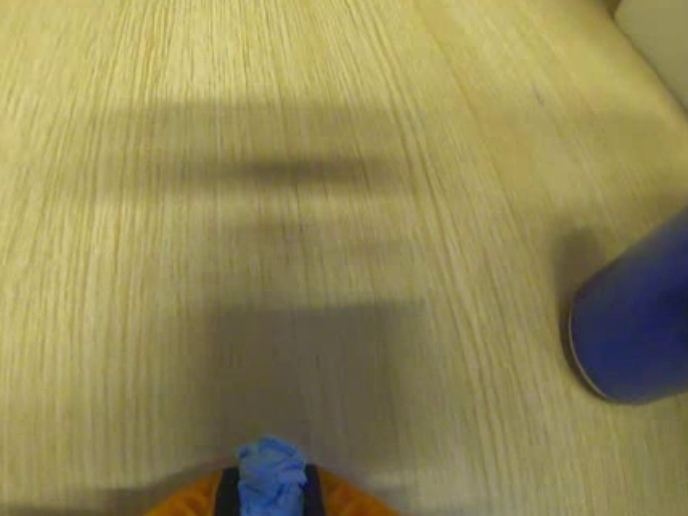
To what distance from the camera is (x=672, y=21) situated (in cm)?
24.4

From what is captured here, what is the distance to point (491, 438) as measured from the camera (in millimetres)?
170

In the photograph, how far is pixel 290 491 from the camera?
11.4cm

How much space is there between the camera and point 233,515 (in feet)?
0.329

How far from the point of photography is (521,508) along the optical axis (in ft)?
0.488
